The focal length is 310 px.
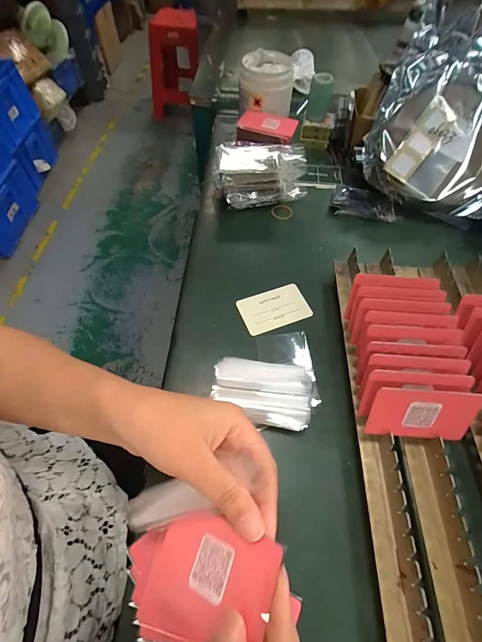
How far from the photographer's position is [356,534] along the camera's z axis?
26.3 centimetres

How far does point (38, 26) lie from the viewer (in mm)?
1672

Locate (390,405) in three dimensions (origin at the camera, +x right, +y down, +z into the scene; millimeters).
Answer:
(124, 70, 259)

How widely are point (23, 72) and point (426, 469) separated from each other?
2280mm

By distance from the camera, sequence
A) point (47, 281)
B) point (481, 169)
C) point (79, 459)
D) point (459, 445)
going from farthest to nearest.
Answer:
1. point (47, 281)
2. point (481, 169)
3. point (79, 459)
4. point (459, 445)

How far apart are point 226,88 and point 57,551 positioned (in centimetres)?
80.3

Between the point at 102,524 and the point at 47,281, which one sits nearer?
the point at 102,524

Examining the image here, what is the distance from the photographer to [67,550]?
0.986ft

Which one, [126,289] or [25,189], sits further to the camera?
[25,189]

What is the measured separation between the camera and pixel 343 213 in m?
0.482

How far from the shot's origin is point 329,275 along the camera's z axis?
1.381 feet

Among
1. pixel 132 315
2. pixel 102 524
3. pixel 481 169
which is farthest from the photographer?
pixel 132 315

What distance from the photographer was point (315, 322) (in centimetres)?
38.1

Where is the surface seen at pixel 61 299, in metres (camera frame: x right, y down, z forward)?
(-0.756, -0.092, 1.310)

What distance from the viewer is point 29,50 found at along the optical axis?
159.6cm

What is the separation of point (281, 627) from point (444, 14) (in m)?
0.698

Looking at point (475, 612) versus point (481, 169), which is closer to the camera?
point (475, 612)

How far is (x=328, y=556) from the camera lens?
258 mm

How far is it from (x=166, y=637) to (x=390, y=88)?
697 millimetres

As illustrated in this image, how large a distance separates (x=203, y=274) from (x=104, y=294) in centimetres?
106.6

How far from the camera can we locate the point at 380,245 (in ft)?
1.532

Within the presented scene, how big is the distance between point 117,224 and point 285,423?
1524 millimetres

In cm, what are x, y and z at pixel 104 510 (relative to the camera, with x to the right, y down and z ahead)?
(-15.3, 21.2, 34.9)
